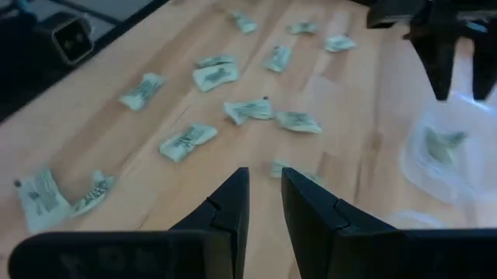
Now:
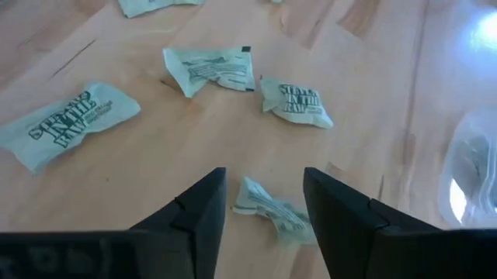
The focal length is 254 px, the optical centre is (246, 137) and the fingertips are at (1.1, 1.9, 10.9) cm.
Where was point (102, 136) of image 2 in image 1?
[201, 145]
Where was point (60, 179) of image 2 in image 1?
[186, 165]
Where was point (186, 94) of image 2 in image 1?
[238, 123]
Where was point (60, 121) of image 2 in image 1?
[185, 139]
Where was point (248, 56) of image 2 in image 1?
[267, 101]
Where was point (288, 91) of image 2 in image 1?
[291, 114]
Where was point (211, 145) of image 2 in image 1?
[254, 147]
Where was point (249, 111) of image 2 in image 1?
[272, 128]
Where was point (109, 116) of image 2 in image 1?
[203, 136]
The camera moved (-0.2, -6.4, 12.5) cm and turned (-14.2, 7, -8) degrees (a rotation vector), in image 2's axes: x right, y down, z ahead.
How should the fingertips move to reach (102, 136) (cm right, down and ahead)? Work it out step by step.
Same point in image 1: (201, 145)
Lens distortion: small
Without the rotation = (201, 145) rotated by (14.2, -7, 8) degrees = (170, 71)
Disparity in x = 170 - 102 = 68 px
Pixels from centre = 170 - 246 = -76 px
Depth = (focal length · move right - pixels from centre · move ahead) / disparity = (254 · (-0.2) - (-76) · 12.5) / 68 = (-50.8 - (-950)) / 68 = 899.2 / 68 = 13.2 cm
Right of the camera = (x - centre x) · depth / focal length = (102 - 246) · 13.2 / 254 = -7.5 cm
Down from the camera = (y - centre y) · depth / focal length = (136 - 137) · 13.2 / 254 = -0.1 cm
From the fingertips = (right, down, depth) - fingertips = (-7.5, -0.1, 13.2) - (1.1, 1.9, 10.9) = (-8.6, -2.0, 2.3) cm
Would closing now pinch that exact spot? no
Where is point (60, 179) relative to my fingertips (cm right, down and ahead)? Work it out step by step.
Same point in image 1: (186, 165)
Lens distortion: small
Without the rotation = (186, 165) rotated by (14.2, -7, 8) degrees = (152, 90)
Disparity in x = 152 - 60 = 92 px
Pixels from centre = 152 - 246 = -94 px
Depth = (focal length · move right - pixels from centre · move ahead) / disparity = (254 · (-0.2) - (-94) · 12.5) / 92 = (-50.8 - (-1175)) / 92 = 1124.2 / 92 = 12.2 cm
Right of the camera = (x - centre x) · depth / focal length = (60 - 246) · 12.2 / 254 = -8.9 cm
Down from the camera = (y - centre y) · depth / focal length = (179 - 137) · 12.2 / 254 = 2.0 cm
From the fingertips = (right, down, depth) - fingertips = (-8.9, 2.0, 12.2) - (1.1, 1.9, 10.9) = (-10.0, 0.1, 1.3) cm
Would closing now pinch that exact spot? no
